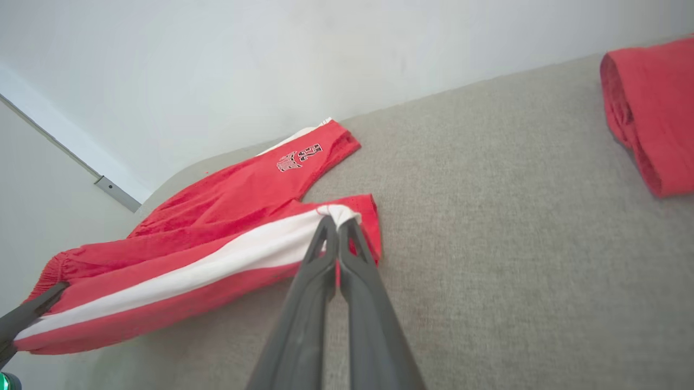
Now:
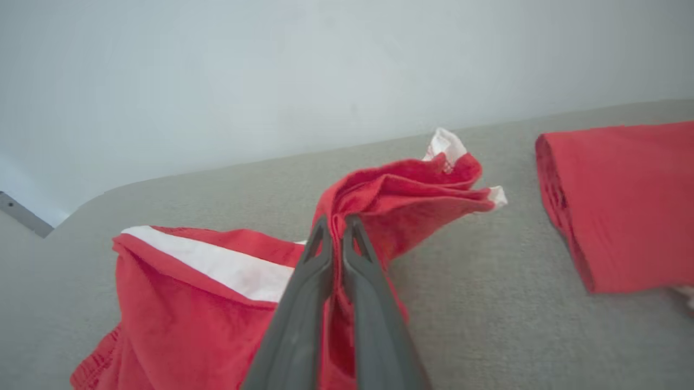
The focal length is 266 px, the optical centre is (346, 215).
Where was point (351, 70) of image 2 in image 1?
[400, 26]
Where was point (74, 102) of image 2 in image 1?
[154, 86]
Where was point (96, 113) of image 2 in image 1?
[172, 95]
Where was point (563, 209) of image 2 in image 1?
[628, 123]
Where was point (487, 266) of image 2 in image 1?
[543, 183]
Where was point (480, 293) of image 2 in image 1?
[535, 206]
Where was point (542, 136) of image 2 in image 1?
[606, 56]
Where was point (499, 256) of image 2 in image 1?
[556, 174]
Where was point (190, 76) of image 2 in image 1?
[249, 51]
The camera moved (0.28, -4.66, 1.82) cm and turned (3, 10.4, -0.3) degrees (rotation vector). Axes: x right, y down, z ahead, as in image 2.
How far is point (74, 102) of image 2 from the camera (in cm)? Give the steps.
In image 1: (154, 86)
Lens distortion: too large to triangulate
Estimated depth ≈ 55.7 cm
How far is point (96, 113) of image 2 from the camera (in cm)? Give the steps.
In image 1: (172, 95)
Lens distortion: too large to triangulate
Estimated depth ≈ 56.7 cm
